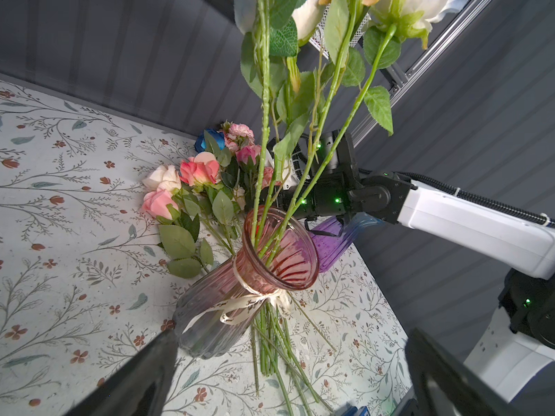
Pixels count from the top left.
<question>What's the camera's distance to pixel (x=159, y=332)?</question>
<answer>Approximately 33.0 cm.</answer>
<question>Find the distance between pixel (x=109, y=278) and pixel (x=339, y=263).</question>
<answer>Roughly 56.1 cm in a straight line.</answer>
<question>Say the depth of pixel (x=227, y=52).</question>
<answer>Around 55.3 cm.</answer>
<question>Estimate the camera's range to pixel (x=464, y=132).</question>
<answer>I'd estimate 66.6 cm.</answer>
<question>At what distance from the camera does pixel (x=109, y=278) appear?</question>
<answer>Its depth is about 33.6 cm.</answer>
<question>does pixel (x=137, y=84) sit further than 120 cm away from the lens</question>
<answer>No</answer>
